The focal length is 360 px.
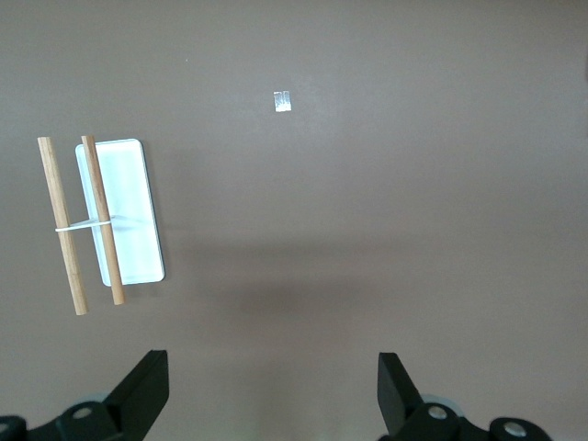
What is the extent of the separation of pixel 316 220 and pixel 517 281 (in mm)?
361

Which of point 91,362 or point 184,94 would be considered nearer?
point 184,94

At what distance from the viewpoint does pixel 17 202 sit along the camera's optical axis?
0.586 m

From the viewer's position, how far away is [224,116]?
0.561 metres

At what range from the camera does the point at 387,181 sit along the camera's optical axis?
57.7 cm

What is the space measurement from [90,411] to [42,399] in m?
0.727

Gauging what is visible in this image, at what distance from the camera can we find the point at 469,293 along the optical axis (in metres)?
0.608

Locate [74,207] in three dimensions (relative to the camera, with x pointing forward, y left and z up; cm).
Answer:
(58.7, 36.9, 2.9)

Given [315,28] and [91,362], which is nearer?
[315,28]

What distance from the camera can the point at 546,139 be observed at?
0.564 meters

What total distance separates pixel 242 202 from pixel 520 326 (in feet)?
1.733

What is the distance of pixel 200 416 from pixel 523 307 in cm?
60.9

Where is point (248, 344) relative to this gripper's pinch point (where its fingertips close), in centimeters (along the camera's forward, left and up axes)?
(46.2, 7.5, -14.9)

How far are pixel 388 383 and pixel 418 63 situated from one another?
1.762 feet

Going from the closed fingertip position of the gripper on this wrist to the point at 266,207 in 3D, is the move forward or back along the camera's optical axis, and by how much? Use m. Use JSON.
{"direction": "forward", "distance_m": 0.421}

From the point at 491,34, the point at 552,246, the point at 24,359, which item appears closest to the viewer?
the point at 491,34

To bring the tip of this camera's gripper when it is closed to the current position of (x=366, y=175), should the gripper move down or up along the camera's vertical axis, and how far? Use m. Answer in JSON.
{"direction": "up", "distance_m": 0.141}

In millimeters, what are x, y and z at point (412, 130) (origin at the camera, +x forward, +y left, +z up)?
(563, -184, 150)

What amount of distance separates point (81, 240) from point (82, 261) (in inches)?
1.45

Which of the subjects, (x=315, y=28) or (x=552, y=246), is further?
(x=552, y=246)

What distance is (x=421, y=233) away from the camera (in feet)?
1.939

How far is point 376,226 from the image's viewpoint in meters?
0.589

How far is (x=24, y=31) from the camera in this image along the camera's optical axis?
0.541 m

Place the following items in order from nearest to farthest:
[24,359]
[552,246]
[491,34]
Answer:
1. [491,34]
2. [552,246]
3. [24,359]

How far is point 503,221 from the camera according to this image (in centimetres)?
58.7

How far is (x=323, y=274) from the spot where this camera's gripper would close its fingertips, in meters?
0.444

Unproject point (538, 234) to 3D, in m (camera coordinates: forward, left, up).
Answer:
(0.590, -0.405, -0.017)
